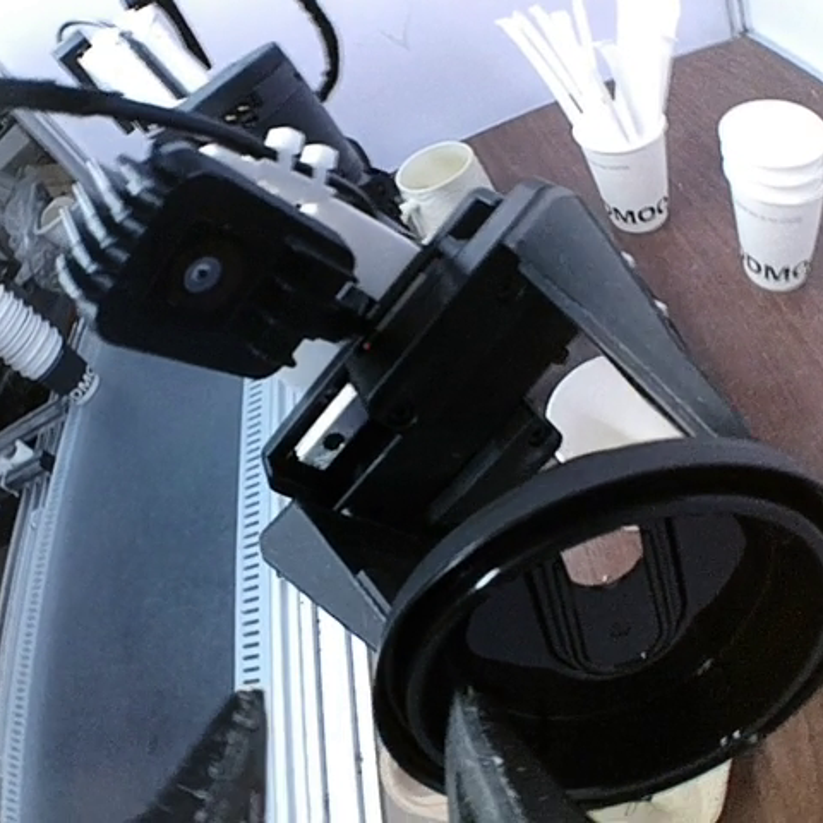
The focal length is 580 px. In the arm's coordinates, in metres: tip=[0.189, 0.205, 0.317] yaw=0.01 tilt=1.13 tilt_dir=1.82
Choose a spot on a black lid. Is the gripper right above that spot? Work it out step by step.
Black lid: pixel (635, 681)
Where the gripper would land: (575, 755)
Gap right in the image ≈ 0.047 m
Gap up in the image ≈ 0.005 m
Image right, in the arm's axes = (cos(yaw), sin(yaw)) = (cos(0.01), sin(0.01)) = (1.000, 0.010)
Image up, in the arm's axes = (-sin(yaw), cos(yaw)) = (-0.010, 1.000)
Move = gap right · image right + gap up · image up = 0.047 · (1.000, 0.010) + 0.005 · (-0.010, 1.000) = (0.047, 0.005) m
Target = tip + move = (0.189, 0.205) + (0.047, 0.005) = (0.236, 0.210) m
Distance to move = √(0.047² + 0.005²) = 0.047 m
Lined up (within 0.02 m)? 0.047 ≥ 0.02, so no
